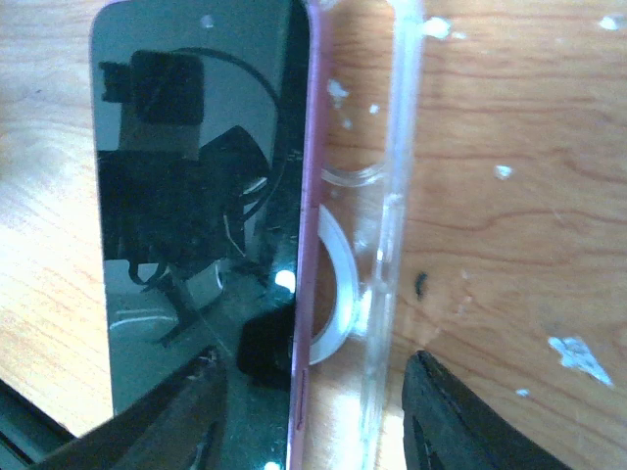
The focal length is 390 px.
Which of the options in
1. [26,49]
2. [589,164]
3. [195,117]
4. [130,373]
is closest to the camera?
[589,164]

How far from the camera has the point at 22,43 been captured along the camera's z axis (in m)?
0.147

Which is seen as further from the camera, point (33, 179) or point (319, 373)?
point (33, 179)

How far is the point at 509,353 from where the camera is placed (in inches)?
3.34

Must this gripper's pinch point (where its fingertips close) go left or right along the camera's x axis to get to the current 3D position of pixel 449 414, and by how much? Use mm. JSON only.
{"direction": "right", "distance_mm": 21}

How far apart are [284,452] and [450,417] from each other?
0.061 m

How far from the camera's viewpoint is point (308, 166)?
0.282 ft

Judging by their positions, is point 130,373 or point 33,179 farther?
point 33,179

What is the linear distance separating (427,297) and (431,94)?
0.151 ft

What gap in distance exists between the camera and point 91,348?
0.163 metres

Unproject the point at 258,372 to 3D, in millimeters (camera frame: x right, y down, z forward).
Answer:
(-14, 37, 101)

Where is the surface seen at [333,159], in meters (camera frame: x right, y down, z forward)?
(0.005, -0.018, 0.095)

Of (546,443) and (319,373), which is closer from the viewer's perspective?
(546,443)

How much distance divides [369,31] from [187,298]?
8.1 cm

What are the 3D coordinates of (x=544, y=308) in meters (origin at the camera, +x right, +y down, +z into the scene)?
(0.049, 0.016, 0.080)

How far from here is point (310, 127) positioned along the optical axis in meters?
0.084

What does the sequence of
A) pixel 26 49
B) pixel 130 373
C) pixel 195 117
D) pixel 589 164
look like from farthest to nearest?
pixel 26 49
pixel 130 373
pixel 195 117
pixel 589 164

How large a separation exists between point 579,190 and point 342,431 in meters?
0.086

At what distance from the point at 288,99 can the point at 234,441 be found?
9.3cm

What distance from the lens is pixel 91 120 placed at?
136mm

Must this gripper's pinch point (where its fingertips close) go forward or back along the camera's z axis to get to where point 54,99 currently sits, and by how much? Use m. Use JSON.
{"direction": "forward", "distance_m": 0.048}

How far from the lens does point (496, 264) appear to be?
8.3 cm

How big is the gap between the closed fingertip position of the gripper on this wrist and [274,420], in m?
0.022

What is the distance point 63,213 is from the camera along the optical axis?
155 millimetres

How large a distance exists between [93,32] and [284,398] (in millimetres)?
109

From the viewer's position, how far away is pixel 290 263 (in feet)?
0.301

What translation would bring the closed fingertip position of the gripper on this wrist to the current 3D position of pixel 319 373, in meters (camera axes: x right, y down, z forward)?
(0.000, 0.007, 0.013)
